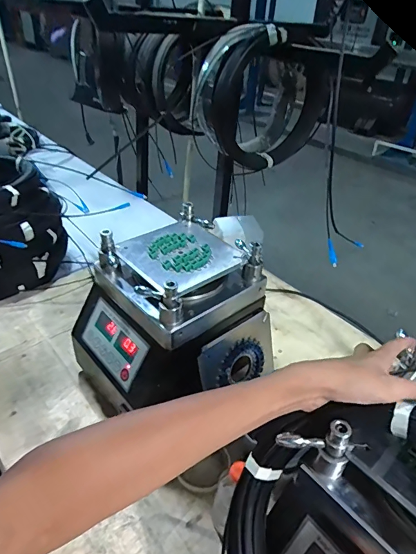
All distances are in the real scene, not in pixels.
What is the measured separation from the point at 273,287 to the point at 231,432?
27.53 inches

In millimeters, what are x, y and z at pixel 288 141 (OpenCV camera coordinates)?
(220, -368, 1078)

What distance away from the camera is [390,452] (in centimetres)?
41.0

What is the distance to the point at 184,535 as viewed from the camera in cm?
56.6

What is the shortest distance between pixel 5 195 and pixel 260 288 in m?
0.606

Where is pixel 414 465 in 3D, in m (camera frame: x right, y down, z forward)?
(0.199, 0.181, 0.379)

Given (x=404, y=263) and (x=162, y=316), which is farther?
(x=404, y=263)

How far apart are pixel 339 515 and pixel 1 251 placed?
83.3 cm

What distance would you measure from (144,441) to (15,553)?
4.39 inches

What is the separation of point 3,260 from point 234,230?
57.4cm

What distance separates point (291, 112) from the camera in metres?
1.093

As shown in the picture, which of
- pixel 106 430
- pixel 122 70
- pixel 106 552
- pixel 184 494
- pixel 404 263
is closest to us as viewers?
pixel 106 430

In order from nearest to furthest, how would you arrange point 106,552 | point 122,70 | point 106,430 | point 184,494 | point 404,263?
point 106,430 → point 106,552 → point 184,494 → point 122,70 → point 404,263

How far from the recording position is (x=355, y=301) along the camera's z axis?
247.8 centimetres

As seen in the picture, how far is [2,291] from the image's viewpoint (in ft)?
3.099

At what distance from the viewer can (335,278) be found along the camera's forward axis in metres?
2.589

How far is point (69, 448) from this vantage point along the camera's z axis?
32.4cm

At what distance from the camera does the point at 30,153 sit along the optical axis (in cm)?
188.9

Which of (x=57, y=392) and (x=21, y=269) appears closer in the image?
(x=57, y=392)

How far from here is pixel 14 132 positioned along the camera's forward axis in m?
1.806

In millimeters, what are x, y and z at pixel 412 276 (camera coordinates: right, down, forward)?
(1183, -2, 2282)

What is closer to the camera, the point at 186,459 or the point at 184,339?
the point at 186,459

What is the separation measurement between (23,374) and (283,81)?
3.094 feet
